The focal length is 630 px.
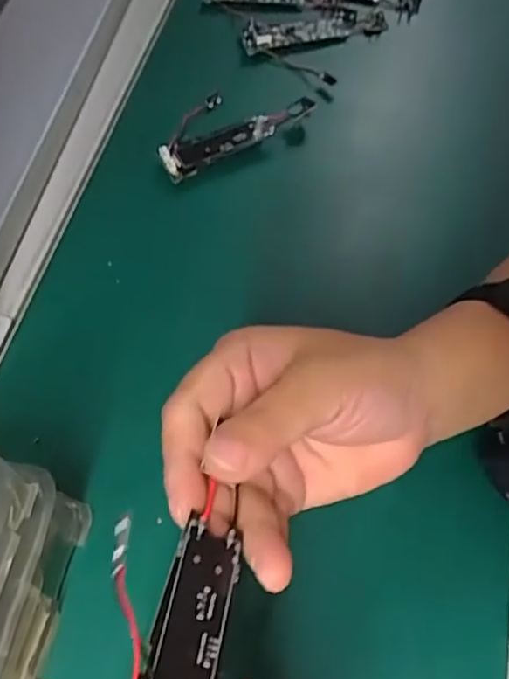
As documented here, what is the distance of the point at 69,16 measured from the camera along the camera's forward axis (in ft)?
2.009

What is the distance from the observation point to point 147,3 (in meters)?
0.676

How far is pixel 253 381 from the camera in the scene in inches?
8.65

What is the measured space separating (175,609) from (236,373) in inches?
3.28

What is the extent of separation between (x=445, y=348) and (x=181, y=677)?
6.30 inches

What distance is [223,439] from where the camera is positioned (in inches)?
7.63

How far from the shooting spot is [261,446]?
0.632 ft

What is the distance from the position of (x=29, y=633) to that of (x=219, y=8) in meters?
0.514

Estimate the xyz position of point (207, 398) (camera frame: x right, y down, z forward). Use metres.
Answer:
(-0.016, 0.021, 0.212)

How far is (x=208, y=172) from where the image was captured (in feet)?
1.492

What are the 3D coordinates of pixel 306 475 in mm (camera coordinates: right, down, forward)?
(20, 53, 236)

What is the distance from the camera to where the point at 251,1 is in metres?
0.575

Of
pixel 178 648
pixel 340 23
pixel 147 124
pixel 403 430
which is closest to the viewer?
pixel 178 648

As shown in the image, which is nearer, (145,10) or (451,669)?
(451,669)

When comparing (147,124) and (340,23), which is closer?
(147,124)

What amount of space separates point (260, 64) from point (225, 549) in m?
0.431

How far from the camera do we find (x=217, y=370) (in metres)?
0.219

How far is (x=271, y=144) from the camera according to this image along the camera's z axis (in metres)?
0.468

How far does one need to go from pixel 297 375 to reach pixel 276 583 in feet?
0.224

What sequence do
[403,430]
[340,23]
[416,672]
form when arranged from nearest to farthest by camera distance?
[403,430]
[416,672]
[340,23]

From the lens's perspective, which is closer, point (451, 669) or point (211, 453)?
point (211, 453)

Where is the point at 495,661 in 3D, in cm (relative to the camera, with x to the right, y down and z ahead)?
(11.0, 14.8, 27.5)

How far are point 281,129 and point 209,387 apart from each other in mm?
311
